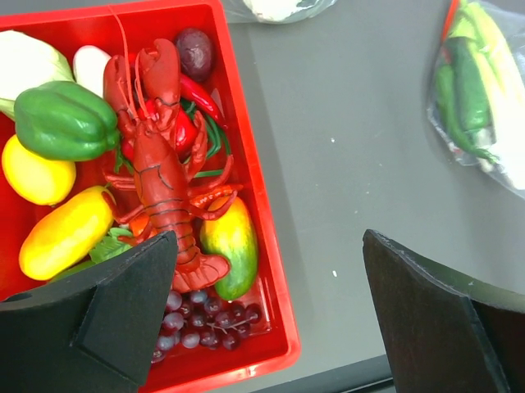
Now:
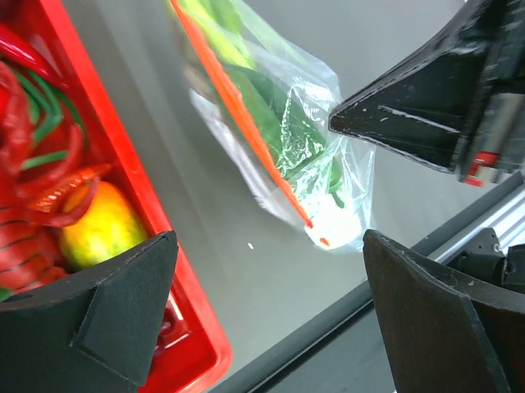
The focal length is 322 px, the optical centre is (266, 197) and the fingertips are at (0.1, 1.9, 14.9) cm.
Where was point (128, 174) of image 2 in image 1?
[255, 194]
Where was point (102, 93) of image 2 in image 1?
[250, 133]
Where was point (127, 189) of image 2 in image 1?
[250, 205]
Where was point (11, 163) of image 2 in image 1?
[189, 173]
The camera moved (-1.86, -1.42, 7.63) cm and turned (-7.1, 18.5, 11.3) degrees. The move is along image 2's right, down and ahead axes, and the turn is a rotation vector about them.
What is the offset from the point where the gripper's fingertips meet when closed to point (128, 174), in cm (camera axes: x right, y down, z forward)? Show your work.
Same point in image 1: (255, 194)
Lens distortion: small, but the point shifts too little to triangulate reliably
Depth ≈ 25.2 cm
Right of the camera = (x - centre x) * depth / focal length = (128 - 266) * 25.2 / 322 = -10.8 cm
Down from the camera = (y - centre y) * depth / focal length = (174 - 197) * 25.2 / 322 = -1.8 cm
From the fingertips = (right, down, depth) - fingertips = (-10.8, -1.8, 25.2) - (0.1, 1.9, 14.9) = (-10.9, -3.7, 10.3) cm
Would the fingertips close on that exact spot? no
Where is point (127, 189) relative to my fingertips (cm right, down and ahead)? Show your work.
Same point in image 1: (250, 205)
Lens distortion: small, but the point shifts too little to triangulate reliably
Depth ≈ 26.9 cm
Right of the camera = (x - centre x) * depth / focal length = (127 - 266) * 26.9 / 322 = -11.6 cm
Down from the camera = (y - centre y) * depth / focal length = (189 - 197) * 26.9 / 322 = -0.7 cm
From the fingertips = (right, down, depth) - fingertips = (-11.6, -0.7, 26.9) - (0.1, 1.9, 14.9) = (-11.7, -2.6, 12.0) cm
Would the fingertips close on that exact spot? no
